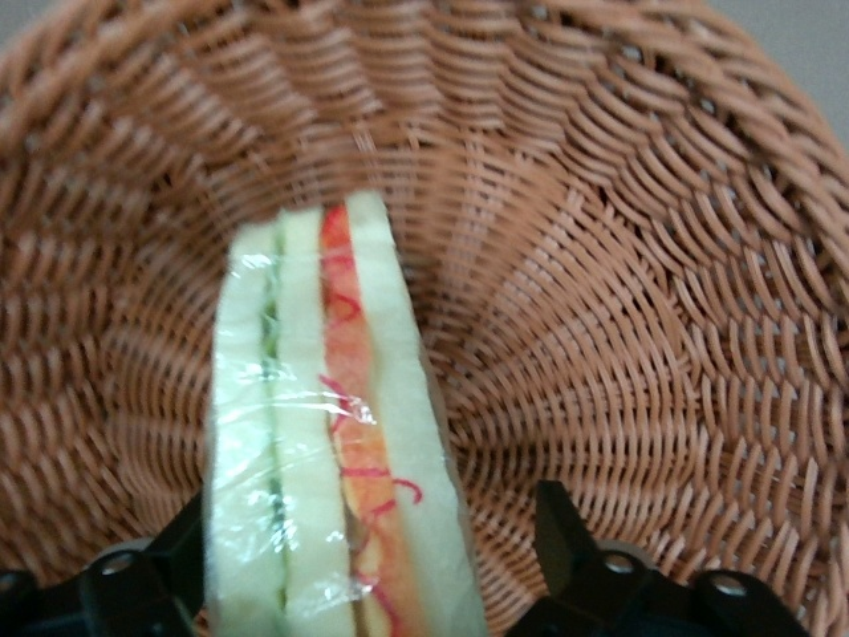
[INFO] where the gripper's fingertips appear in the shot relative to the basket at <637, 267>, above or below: Below
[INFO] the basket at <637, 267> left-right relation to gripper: Right
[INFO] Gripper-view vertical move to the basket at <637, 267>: Up
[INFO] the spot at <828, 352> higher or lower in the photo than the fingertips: Higher
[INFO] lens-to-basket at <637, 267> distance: 172 mm
